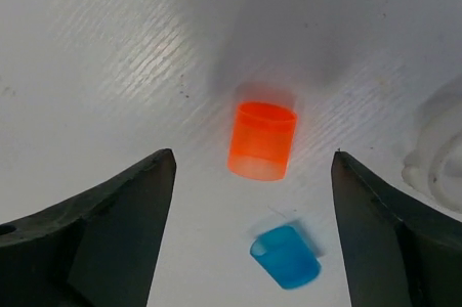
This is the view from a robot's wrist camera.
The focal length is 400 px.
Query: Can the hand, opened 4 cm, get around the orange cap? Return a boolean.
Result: True
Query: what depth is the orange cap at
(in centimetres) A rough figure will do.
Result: About 17 cm.
